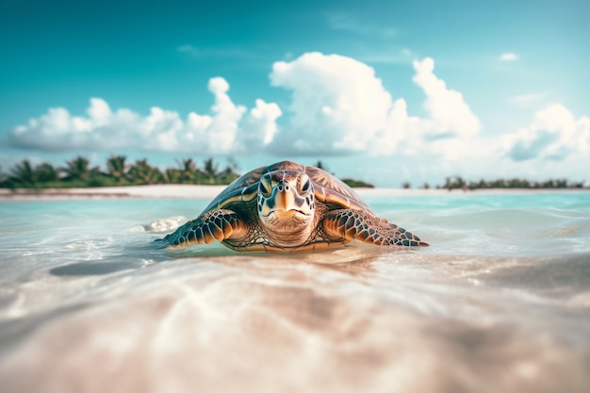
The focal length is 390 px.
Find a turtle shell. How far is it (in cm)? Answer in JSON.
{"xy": [317, 176], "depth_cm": 157.5}
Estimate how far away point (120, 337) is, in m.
0.612
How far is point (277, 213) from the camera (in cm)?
120.2
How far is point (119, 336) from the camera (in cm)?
61.4
